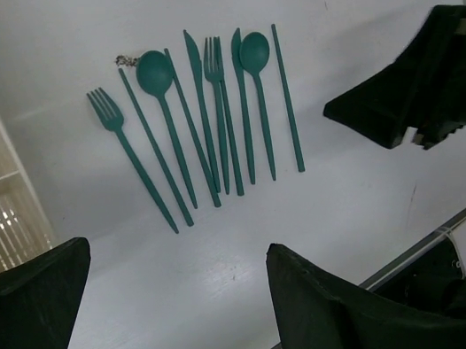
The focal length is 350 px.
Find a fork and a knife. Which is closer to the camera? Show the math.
Fork: at (108, 112), depth ≈ 36.0 cm
Knife: at (191, 46), depth ≈ 39.8 cm
Comparison: 36.0 < 39.8
Closer to the camera: fork
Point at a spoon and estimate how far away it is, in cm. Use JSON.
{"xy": [254, 50], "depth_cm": 41.5}
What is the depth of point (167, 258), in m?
0.396
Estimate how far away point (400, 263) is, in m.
0.512
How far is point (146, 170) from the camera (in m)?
0.385
